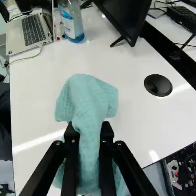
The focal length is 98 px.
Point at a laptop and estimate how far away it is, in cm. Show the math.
Pixel: (30, 30)
Edge pixels: (6, 40), (48, 25)
Size in the image = sqrt((48 - 6)^2 + (40 - 25)^2) = 45 px
Physical size ≈ 22.9 cm
Depth = focal length * physical size / size in the image = 98 * 22.9 / 45 = 49.9 cm
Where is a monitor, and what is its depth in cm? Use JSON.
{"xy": [124, 17], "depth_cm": 34.0}
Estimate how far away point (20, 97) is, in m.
0.353
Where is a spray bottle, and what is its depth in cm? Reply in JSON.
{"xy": [71, 23], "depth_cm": 37.6}
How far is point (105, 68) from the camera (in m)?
0.377
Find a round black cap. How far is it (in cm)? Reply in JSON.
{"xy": [158, 85], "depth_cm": 32.6}
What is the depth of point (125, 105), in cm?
30.8
